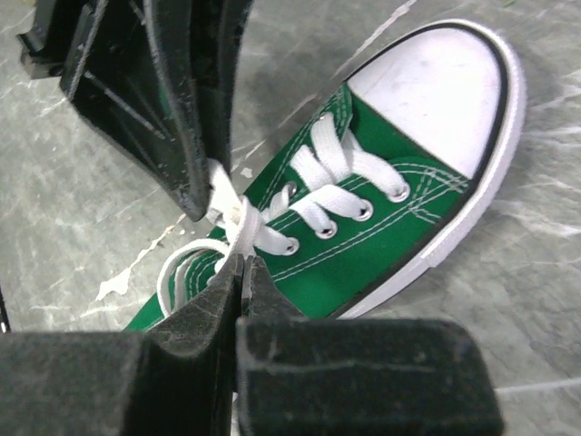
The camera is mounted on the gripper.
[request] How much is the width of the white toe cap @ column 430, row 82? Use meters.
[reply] About 0.054 m
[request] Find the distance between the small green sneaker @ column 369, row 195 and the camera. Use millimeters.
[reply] About 168 mm
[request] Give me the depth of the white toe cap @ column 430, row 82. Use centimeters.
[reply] About 16.1 cm
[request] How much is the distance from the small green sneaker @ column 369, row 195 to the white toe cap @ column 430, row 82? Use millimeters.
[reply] About 52 mm
